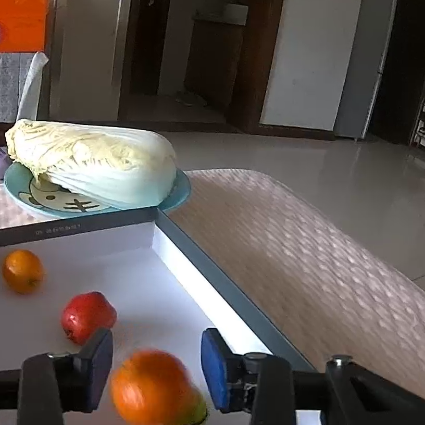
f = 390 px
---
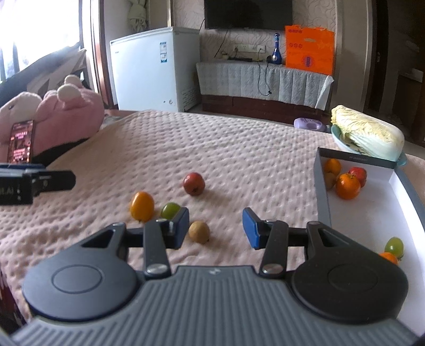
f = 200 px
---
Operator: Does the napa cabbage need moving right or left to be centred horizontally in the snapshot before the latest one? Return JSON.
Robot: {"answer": "right"}
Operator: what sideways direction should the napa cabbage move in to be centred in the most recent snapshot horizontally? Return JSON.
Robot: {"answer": "left"}
